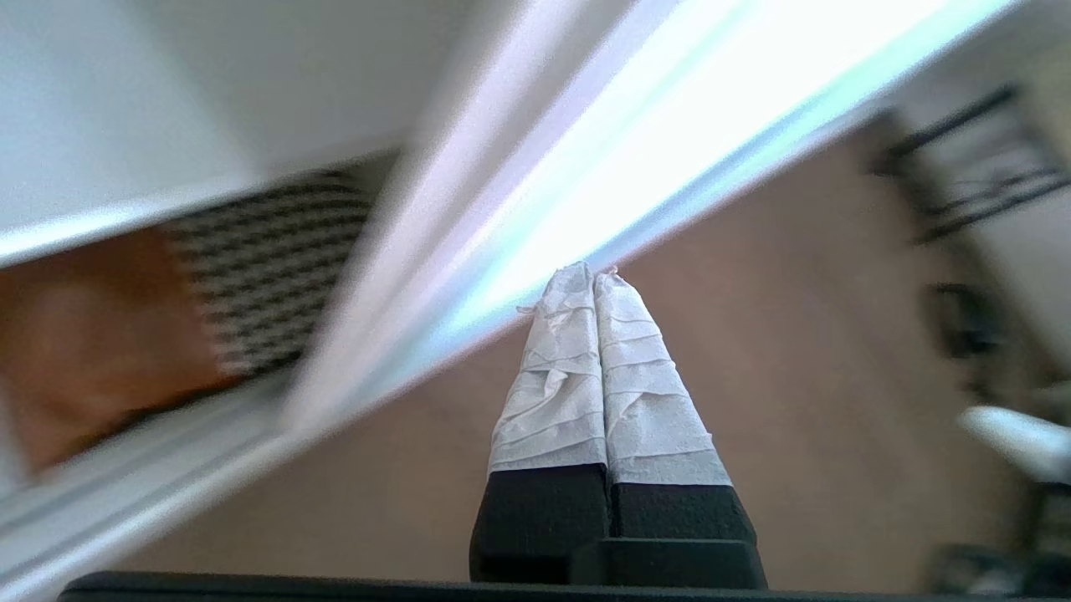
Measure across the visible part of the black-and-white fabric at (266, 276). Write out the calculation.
True size ≈ 17.7 cm
Endpoints: (202, 302), (355, 241)
Size in pixels = √((355 - 202)² + (302 - 241)²) = 165 px
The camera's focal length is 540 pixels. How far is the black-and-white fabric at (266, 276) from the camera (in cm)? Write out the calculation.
Depth = focal length · true size / size in pixels = 540 · 17.7 / 165 = 57.9 cm
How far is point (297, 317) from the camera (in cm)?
59.8
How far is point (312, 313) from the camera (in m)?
0.609
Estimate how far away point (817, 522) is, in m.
1.189
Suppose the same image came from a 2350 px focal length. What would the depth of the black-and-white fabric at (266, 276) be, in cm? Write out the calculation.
Depth = focal length · true size / size in pixels = 2350 · 17.7 / 165 = 252.1 cm
